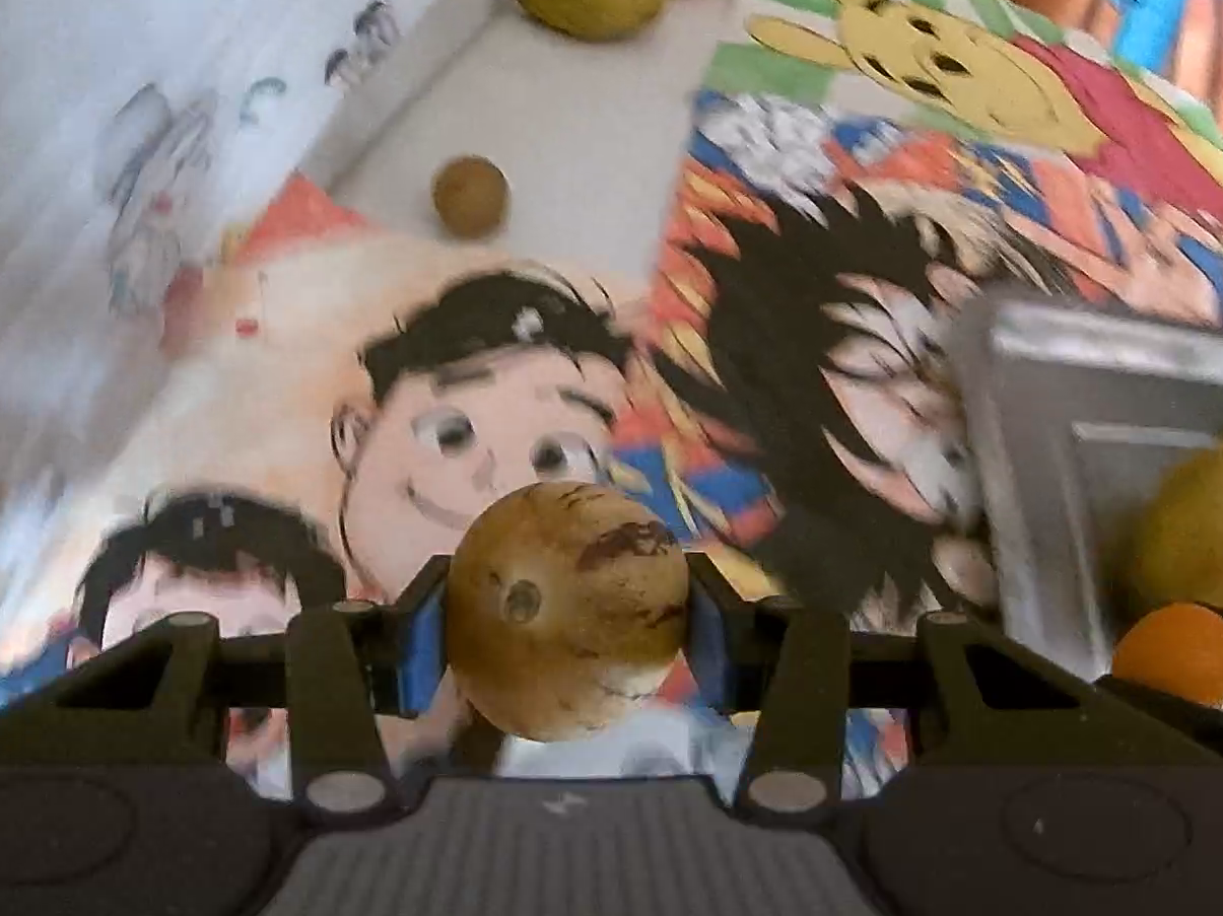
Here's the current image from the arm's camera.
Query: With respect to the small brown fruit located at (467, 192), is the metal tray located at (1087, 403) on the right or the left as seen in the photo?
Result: Right
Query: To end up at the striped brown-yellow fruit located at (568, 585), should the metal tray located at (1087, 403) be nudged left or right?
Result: Left
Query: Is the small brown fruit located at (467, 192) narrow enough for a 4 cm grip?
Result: Yes
